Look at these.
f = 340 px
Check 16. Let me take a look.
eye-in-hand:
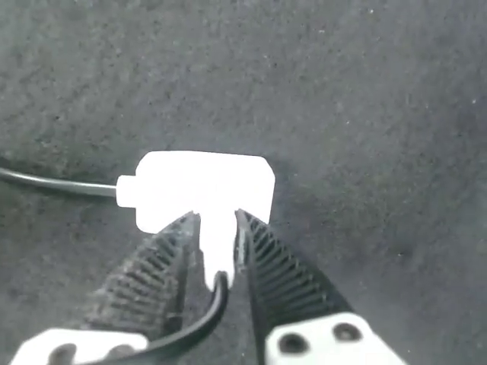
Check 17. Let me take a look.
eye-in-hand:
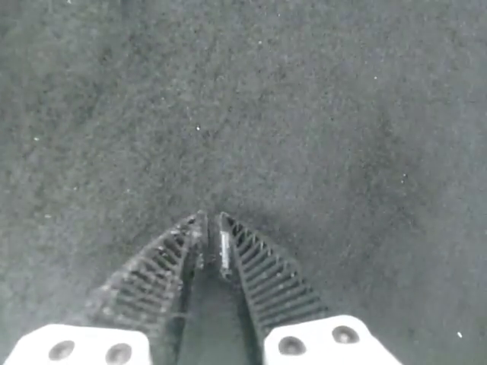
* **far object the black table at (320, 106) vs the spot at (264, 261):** the black table at (320, 106)
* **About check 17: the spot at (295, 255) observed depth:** 14.6 centimeters
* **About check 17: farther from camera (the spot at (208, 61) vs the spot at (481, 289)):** the spot at (481, 289)
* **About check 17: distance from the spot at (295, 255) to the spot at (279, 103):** 6.5 centimeters
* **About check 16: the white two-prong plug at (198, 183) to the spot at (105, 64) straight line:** 5.1 centimeters
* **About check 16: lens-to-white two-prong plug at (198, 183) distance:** 13.0 centimeters
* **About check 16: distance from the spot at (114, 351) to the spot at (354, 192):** 9.8 centimeters
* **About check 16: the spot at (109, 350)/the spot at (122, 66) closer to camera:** the spot at (109, 350)
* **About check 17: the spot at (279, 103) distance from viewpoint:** 14.6 centimeters
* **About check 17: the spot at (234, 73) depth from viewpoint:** 14.2 centimeters
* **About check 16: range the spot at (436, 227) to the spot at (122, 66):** 13.4 centimeters
